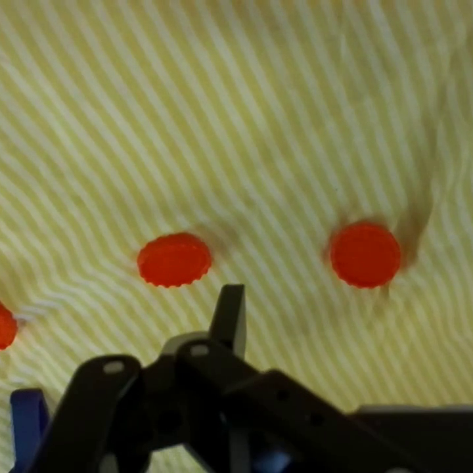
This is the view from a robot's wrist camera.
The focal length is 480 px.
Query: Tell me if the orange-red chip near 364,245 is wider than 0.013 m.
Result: yes
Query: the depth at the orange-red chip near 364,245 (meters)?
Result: about 0.208 m
